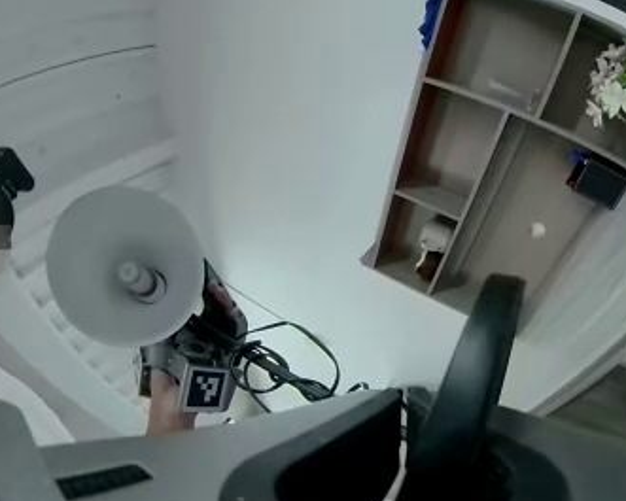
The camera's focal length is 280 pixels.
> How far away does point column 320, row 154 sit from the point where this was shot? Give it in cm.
107.1 cm
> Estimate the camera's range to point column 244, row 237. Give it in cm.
171.8 cm
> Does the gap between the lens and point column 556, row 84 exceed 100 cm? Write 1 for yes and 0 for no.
0
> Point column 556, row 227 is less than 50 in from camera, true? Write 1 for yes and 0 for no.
1
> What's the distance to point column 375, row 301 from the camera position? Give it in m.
1.319 m
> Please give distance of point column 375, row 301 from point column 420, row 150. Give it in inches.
30.2 in
